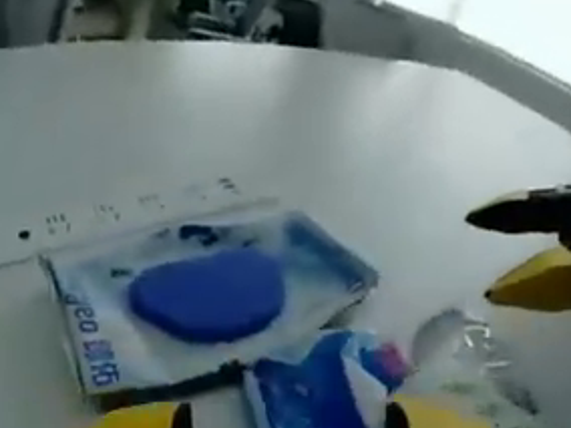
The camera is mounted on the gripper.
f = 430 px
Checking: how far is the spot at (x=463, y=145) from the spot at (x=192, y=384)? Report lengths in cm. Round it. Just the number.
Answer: 60
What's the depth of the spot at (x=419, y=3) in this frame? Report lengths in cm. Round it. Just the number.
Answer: 237
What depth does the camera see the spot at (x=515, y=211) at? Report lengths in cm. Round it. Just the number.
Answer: 21
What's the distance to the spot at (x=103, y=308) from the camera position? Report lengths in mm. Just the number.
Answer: 232
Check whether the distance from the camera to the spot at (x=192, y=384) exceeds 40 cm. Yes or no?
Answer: no
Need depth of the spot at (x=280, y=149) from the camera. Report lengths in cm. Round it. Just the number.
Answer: 50
